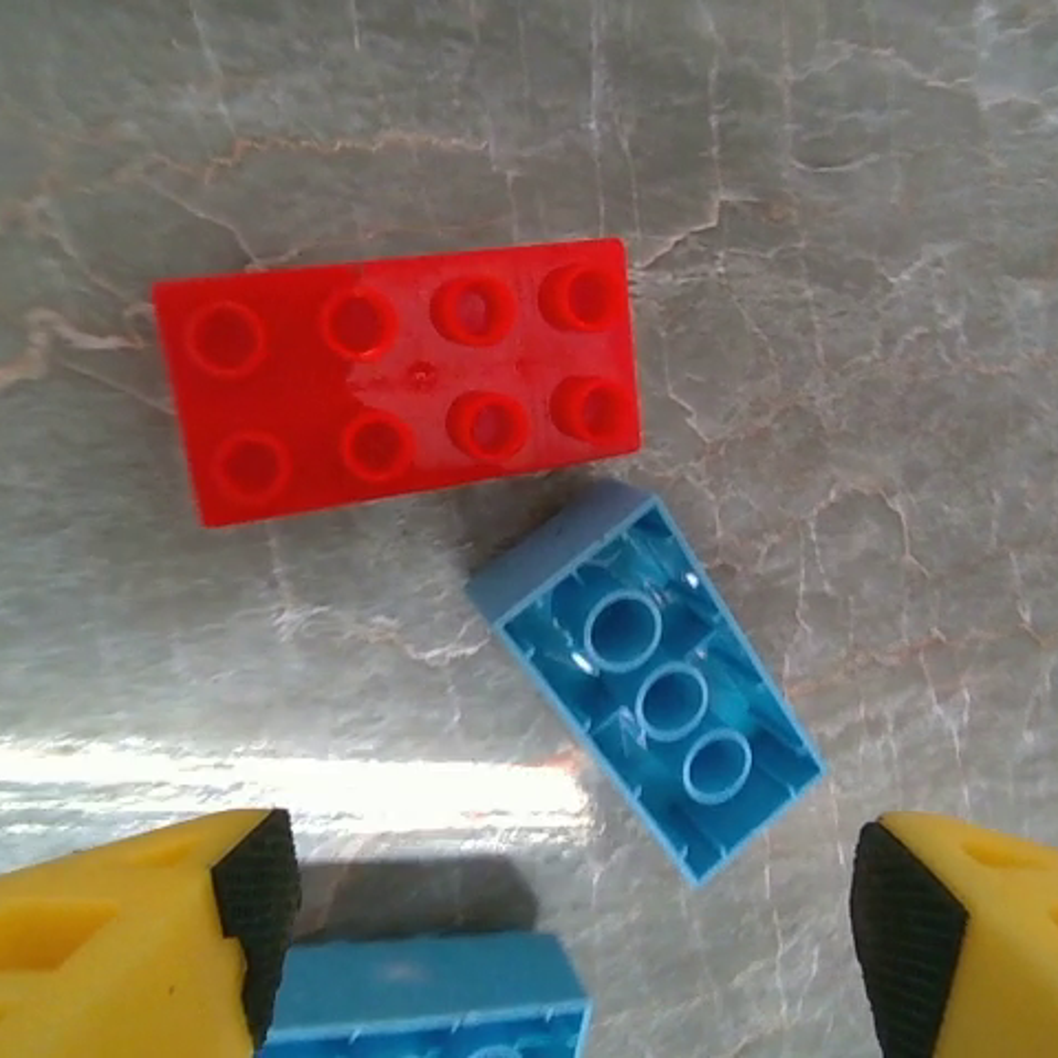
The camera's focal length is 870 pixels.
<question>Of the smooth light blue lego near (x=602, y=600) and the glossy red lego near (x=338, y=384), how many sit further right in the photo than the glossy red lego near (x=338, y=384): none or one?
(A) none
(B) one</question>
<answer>B</answer>
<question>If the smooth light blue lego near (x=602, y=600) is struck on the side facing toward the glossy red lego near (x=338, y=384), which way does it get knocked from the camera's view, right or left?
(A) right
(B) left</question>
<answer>A</answer>
